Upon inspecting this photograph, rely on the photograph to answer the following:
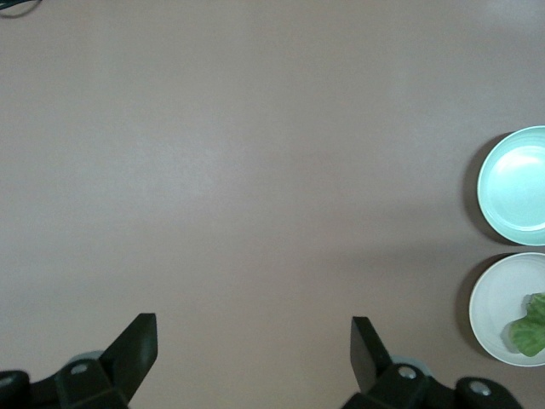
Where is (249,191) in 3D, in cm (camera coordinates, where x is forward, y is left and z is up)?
(58.5, 4.4, 3.0)

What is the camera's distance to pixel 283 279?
592 millimetres

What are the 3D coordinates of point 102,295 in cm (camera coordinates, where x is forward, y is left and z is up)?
(60.7, 31.9, -16.1)

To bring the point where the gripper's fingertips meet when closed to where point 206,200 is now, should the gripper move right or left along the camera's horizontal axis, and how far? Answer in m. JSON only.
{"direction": "left", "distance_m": 0.112}

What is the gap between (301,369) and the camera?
601 mm

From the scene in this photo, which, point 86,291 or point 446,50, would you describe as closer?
point 446,50

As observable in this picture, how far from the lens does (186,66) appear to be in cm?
57.5

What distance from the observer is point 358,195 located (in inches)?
22.73

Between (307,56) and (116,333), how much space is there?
609mm

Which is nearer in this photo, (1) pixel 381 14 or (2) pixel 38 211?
(1) pixel 381 14

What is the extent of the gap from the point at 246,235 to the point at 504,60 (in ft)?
1.745

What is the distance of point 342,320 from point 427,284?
6.47 inches

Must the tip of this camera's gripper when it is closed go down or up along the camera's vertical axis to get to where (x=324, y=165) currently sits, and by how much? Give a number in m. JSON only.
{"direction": "up", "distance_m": 0.136}

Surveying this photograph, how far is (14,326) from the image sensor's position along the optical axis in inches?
24.31

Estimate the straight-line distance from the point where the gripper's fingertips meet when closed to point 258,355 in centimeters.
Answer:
48.6

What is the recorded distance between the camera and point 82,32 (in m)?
0.579

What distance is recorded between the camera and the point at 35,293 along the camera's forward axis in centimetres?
61.2

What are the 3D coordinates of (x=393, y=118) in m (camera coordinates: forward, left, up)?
(0.567, -0.205, 0.155)

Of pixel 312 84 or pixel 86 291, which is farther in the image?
pixel 86 291

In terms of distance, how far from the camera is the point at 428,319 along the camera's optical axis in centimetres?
58.6

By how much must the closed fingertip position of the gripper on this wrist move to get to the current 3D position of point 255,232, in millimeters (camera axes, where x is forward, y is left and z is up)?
(424, 25, 20)

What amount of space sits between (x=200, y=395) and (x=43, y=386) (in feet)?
1.928

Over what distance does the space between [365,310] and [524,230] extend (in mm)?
303

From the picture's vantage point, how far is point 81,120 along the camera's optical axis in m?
0.588

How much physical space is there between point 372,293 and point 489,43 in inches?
18.58
